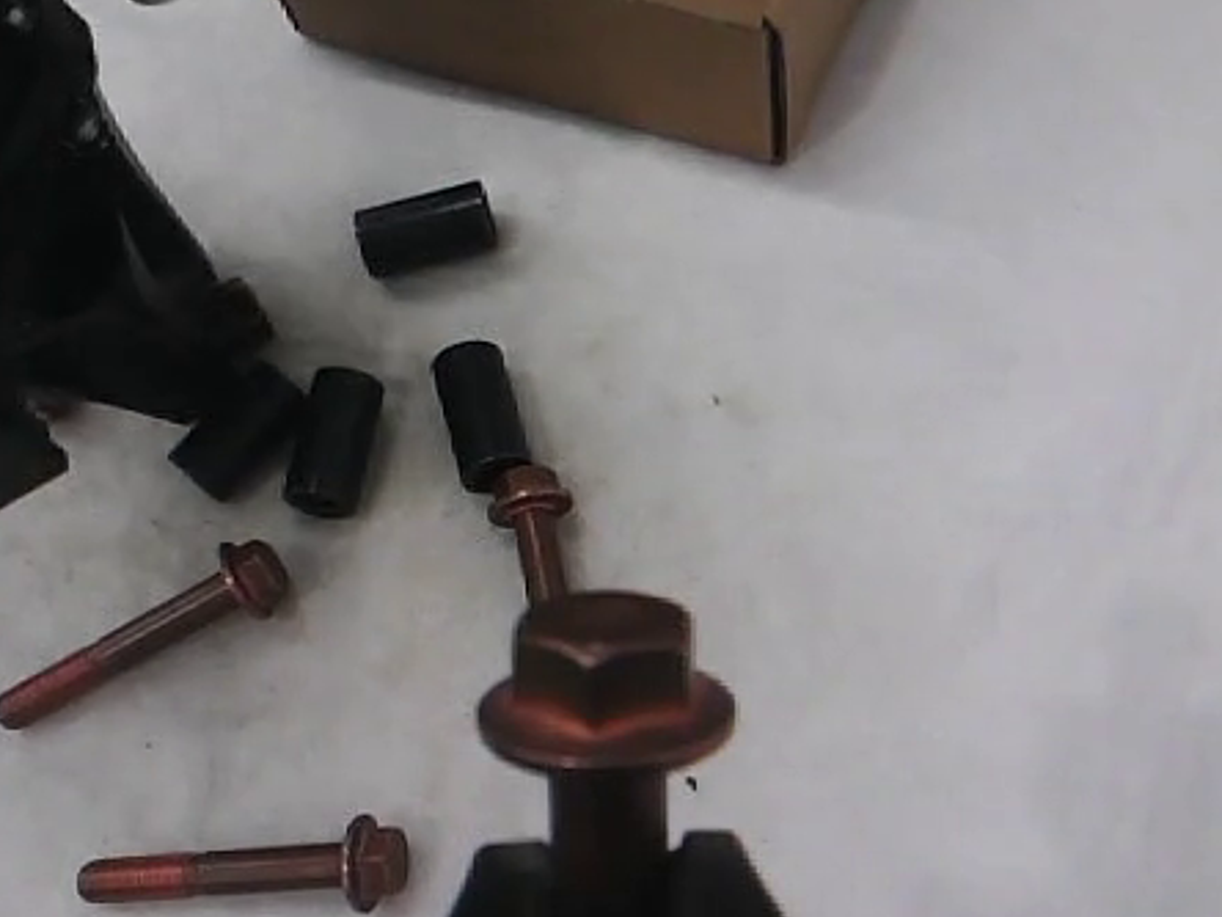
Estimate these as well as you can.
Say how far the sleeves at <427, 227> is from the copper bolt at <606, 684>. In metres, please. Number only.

0.238

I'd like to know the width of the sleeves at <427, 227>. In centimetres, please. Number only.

1.6

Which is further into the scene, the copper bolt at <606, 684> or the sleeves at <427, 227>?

sleeves

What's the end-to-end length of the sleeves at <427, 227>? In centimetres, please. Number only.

3.2

